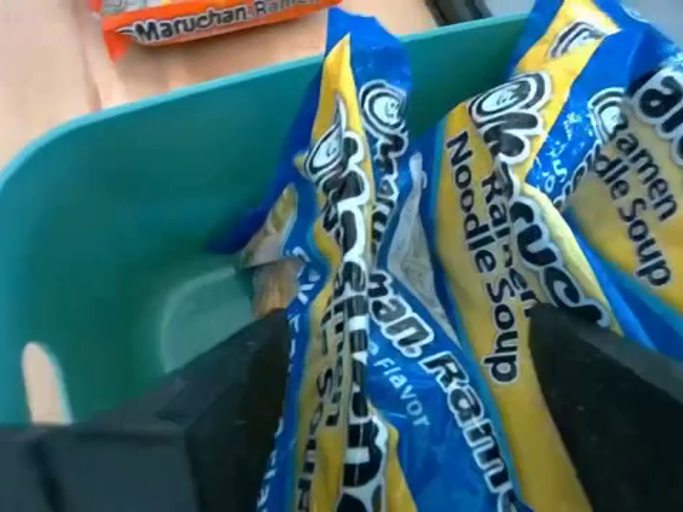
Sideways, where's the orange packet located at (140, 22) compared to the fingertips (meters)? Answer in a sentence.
The TCP must translate sideways to align with the orange packet located at (140, 22), by 0.112 m to the left.
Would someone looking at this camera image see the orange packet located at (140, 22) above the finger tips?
Yes.
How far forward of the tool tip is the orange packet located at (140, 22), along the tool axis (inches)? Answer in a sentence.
The remaining forward travel before the fingers are even with the orange packet located at (140, 22) is 5.3 in.
